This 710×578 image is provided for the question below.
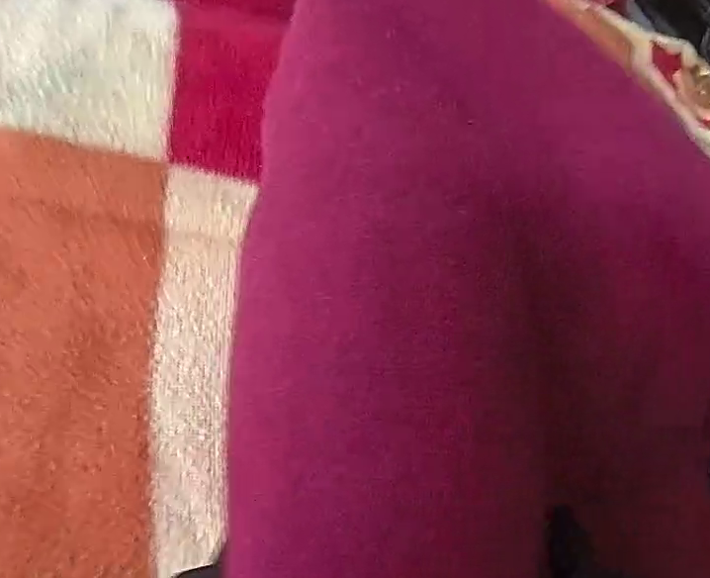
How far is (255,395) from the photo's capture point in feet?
0.298

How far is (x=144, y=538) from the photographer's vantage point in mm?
124

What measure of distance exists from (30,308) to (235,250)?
5.6 centimetres

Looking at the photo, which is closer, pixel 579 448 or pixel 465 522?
pixel 465 522

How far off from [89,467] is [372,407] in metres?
0.080

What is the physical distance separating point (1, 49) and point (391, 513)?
164mm

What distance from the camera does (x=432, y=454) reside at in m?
0.083

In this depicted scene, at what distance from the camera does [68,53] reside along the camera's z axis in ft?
0.509

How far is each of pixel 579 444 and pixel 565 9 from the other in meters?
0.474

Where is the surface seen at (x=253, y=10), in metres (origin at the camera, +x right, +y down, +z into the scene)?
(-0.054, -0.146, 0.290)

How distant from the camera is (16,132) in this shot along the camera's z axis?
0.142 meters

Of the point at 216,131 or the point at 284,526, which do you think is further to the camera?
the point at 216,131

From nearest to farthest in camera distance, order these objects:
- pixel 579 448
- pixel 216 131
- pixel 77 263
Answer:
1. pixel 579 448
2. pixel 77 263
3. pixel 216 131

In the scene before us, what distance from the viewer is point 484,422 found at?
0.290ft

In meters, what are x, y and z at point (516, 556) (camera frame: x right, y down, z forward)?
(0.025, 0.041, 0.084)

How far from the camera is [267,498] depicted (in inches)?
3.25

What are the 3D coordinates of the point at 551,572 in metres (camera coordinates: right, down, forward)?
(0.033, 0.048, 0.091)

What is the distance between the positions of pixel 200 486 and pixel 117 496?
0.020 m

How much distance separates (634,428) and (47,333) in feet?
0.456

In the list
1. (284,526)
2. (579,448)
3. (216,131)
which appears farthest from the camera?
(216,131)

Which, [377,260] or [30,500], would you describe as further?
[30,500]

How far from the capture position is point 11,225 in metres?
0.137

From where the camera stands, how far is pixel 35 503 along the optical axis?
0.117 metres
